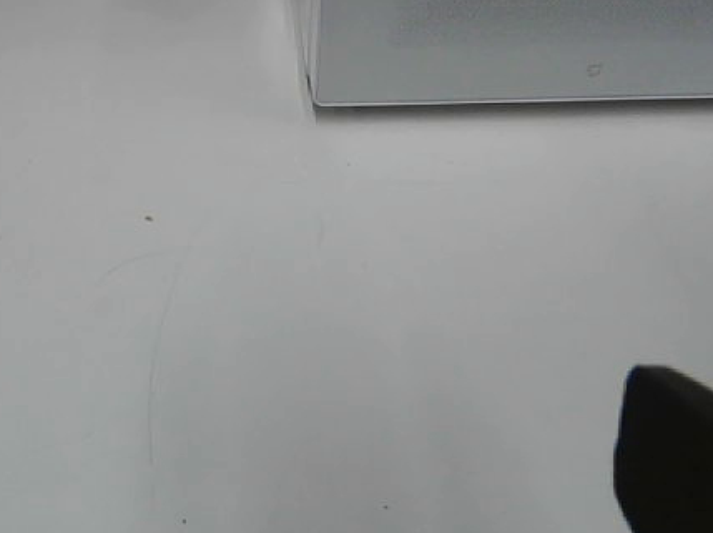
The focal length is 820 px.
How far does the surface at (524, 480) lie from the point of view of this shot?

approx. 39.4 cm

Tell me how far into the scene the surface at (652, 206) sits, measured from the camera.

approx. 51.7 cm

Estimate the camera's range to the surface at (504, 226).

approx. 49.7 cm

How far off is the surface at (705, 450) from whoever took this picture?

approx. 10.4 cm

